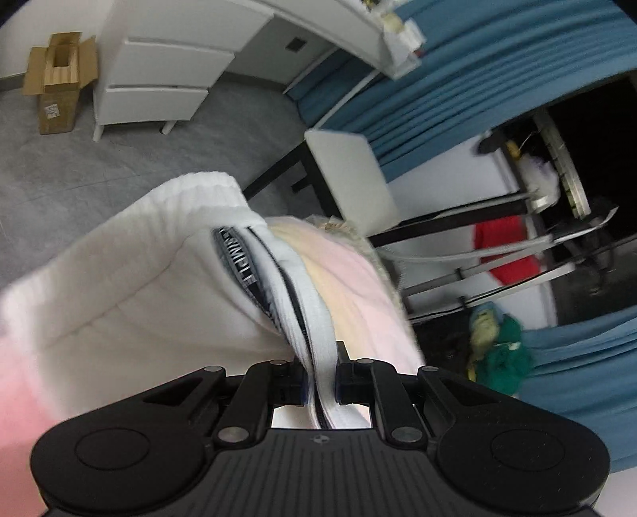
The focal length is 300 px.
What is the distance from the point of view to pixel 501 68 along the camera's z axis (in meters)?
1.04

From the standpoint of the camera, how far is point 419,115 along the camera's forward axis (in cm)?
139.0

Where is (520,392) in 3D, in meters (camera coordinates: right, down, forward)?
(1.281, 0.745, 1.504)

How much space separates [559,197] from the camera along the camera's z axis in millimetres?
1537

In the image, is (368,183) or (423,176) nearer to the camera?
(368,183)

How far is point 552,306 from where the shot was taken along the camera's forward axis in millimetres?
1329

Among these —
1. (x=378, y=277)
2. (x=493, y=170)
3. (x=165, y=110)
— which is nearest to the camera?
(x=378, y=277)

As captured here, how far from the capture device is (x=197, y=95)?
33.94 inches

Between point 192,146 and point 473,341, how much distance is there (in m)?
1.56

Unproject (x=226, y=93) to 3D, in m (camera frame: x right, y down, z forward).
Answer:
(-0.528, -1.011, 1.349)

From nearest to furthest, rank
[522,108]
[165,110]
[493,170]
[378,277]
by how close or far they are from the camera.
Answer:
[378,277] → [165,110] → [522,108] → [493,170]

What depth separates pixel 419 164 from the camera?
149.3 cm

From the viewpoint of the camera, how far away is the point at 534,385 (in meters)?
1.44

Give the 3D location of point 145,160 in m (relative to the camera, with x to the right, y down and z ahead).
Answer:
(-0.692, -0.459, 0.954)

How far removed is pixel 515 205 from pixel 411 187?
3.468ft

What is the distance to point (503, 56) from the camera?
3.305 feet

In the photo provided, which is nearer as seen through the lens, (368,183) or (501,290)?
(501,290)

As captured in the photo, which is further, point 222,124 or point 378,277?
point 222,124

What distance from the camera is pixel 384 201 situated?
117.9 centimetres

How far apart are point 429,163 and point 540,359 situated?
4.370 feet

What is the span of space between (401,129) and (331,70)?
0.62 meters

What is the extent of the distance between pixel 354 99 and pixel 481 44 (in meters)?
0.84

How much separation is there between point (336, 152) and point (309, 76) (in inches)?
41.32
